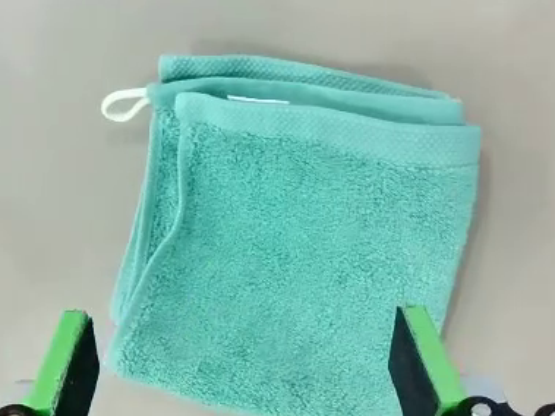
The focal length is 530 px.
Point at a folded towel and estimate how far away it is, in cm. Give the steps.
Position in the image: (299, 239)
Opposite edges: (256, 415), (328, 69)
Size in pixels = √((328 - 256)² + (415 - 69)²) = 353 px
Physical size ≈ 17.8 cm
Depth = focal length · physical size / size in pixels = 530 · 17.8 / 353 = 26.7 cm
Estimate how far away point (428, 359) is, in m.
0.107
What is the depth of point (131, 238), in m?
0.305
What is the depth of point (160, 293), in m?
0.263
